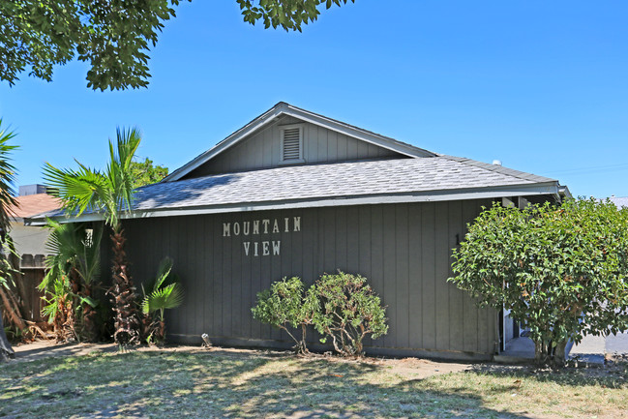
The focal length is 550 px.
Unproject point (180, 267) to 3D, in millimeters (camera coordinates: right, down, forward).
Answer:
(-2702, 1175, 11031)

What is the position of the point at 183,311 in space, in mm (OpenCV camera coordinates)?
(-2635, 2050, 11000)

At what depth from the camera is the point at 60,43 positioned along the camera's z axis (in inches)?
344

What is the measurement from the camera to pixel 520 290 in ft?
23.0

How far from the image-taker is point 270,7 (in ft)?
25.1

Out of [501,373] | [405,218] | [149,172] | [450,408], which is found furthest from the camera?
[149,172]

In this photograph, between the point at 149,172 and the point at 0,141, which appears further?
the point at 149,172

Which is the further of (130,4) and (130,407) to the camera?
(130,4)

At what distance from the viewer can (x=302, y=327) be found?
936 cm

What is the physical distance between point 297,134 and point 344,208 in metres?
3.20

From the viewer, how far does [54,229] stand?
11.1 metres

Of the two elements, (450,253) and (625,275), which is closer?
(625,275)

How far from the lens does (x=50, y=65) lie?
45.8ft

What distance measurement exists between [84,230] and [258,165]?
13.1 ft

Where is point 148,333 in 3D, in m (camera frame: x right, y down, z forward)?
(-3.21, 2.40, 10.56)

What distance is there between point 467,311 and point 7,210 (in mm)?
8411

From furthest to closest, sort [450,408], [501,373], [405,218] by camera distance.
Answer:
1. [405,218]
2. [501,373]
3. [450,408]

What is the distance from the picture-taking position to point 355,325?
8.49 meters

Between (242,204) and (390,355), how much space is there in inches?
141

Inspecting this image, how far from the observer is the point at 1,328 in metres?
9.48

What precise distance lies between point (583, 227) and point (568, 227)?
188mm

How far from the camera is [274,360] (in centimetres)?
882

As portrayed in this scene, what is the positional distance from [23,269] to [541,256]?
10444mm
